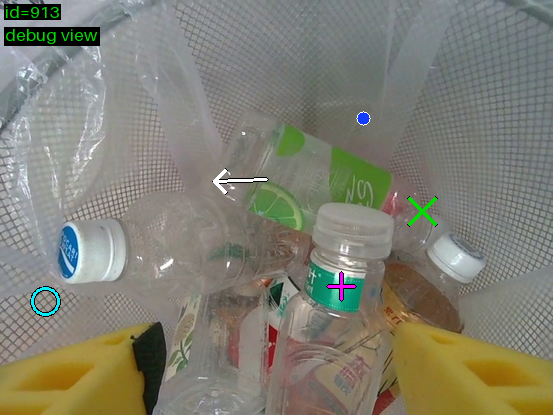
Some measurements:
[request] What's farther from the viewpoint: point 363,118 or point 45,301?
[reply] point 363,118
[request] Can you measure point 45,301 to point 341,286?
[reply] roughly 5.8 inches
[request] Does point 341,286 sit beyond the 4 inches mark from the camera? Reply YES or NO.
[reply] YES
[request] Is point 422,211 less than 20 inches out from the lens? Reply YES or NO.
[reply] YES
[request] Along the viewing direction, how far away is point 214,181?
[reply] roughly 8.1 inches
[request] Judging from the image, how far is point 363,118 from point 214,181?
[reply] roughly 4.0 inches
